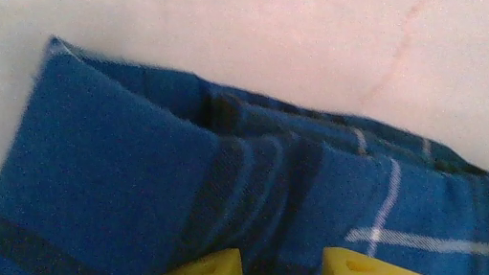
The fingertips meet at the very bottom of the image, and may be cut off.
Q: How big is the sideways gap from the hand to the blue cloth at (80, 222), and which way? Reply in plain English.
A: Laterally, the blue cloth at (80, 222) lies away from the gripper tips by 0.037 m to the left.
